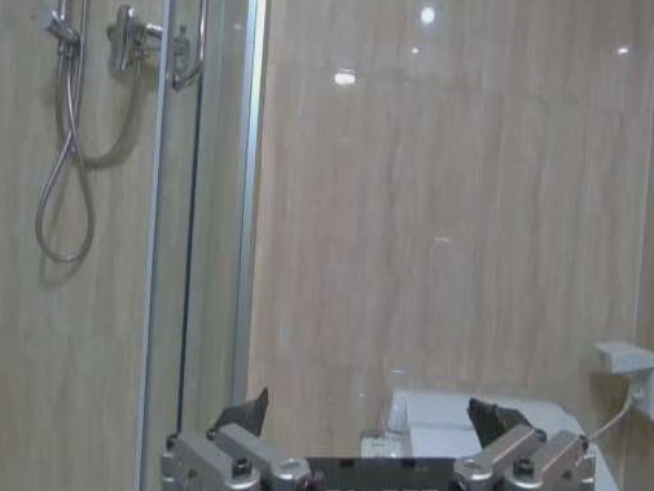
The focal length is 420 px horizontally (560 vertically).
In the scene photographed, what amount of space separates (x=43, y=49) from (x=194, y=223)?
27.02 inches

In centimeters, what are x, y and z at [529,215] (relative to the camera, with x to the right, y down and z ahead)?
(53.0, -5.9, 108.6)

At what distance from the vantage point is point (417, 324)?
3.590ft

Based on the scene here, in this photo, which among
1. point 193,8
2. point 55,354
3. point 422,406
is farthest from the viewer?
point 55,354

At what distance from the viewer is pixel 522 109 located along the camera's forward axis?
110.9 cm

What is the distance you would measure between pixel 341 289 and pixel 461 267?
12.65 inches

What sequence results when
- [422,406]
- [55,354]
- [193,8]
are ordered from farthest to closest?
[55,354] → [422,406] → [193,8]

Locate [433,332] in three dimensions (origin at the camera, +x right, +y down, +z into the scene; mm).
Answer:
(277, 172, 1091)

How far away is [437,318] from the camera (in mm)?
1092

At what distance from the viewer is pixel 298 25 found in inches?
44.51

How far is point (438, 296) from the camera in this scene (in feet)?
3.59

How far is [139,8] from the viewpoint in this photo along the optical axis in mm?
1079

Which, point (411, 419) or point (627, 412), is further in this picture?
point (627, 412)

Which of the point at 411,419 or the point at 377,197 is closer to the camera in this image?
the point at 411,419

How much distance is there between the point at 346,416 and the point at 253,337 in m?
0.28

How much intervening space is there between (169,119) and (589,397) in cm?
110.7

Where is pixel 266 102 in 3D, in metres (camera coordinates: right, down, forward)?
(-0.160, -0.276, 1.121)

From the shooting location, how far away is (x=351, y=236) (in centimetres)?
110.7

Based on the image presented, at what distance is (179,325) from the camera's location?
2.211ft

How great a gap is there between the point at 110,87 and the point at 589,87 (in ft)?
4.04

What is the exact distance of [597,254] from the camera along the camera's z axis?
105.9 cm

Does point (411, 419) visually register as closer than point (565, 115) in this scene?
Yes

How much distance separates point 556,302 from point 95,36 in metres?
1.27
